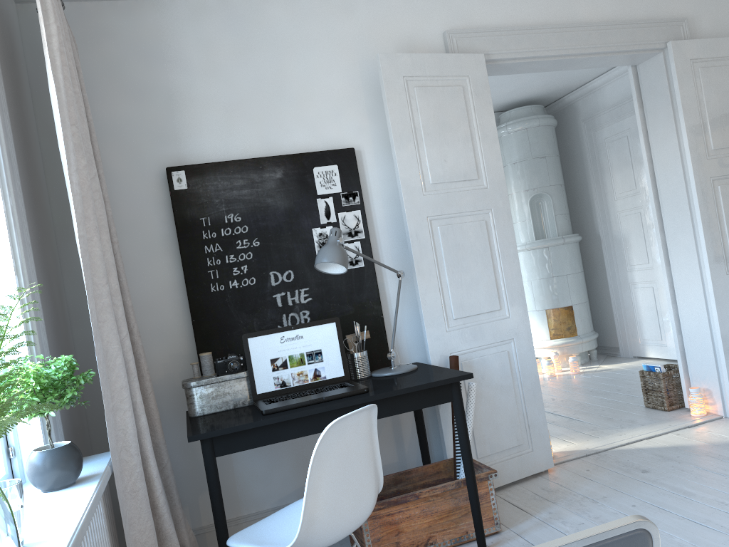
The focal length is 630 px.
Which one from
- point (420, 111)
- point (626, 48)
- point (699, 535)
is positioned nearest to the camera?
point (699, 535)

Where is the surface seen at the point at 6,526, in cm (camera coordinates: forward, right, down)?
(121, -68, 46)

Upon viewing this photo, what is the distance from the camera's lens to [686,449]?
3.49 metres

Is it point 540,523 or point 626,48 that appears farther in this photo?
point 626,48

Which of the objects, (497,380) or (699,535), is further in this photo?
(497,380)

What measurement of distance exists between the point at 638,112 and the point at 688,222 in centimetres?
82

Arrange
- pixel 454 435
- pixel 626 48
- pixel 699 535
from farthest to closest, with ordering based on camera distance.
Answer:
pixel 626 48 → pixel 454 435 → pixel 699 535

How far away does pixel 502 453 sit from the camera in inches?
133

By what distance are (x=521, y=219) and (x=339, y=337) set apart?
4211mm

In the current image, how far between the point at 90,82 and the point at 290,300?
1.40 m

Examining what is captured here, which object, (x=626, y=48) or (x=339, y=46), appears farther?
(x=626, y=48)

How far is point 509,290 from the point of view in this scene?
3.46m

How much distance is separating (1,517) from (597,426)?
3782 mm

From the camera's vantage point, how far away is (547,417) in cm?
468

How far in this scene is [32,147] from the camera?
2734 mm

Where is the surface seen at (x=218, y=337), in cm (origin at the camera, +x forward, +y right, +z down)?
(305, -70, 26)

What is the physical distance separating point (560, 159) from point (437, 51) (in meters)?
4.04

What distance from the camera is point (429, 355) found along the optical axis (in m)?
3.22

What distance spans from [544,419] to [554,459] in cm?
33

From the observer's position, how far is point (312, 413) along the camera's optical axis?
243 cm

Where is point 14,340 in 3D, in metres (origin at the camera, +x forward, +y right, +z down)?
(2.05, -1.14, 0.18)

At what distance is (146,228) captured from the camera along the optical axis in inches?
119

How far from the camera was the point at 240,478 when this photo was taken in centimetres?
310
